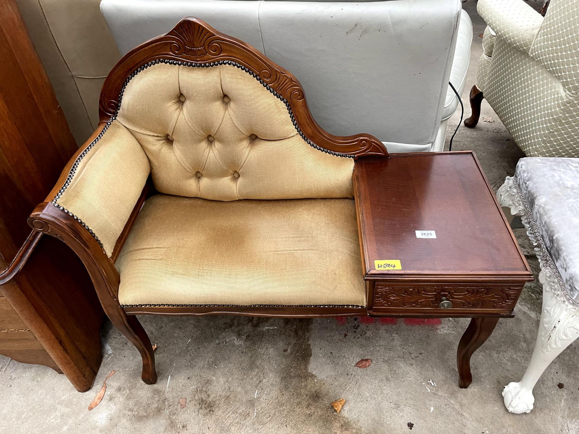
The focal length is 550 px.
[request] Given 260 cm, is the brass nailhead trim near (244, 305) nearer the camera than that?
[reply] Yep
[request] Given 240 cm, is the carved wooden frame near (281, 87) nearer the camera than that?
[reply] Yep
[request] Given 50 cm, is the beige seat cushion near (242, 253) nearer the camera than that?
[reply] Nope
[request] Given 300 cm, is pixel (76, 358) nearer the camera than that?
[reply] Yep
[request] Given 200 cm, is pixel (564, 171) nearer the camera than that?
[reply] Yep
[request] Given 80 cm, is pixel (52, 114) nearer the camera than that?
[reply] Nope
